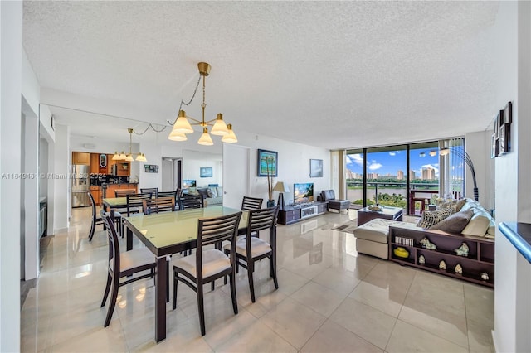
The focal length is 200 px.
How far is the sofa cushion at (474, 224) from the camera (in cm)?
250.6
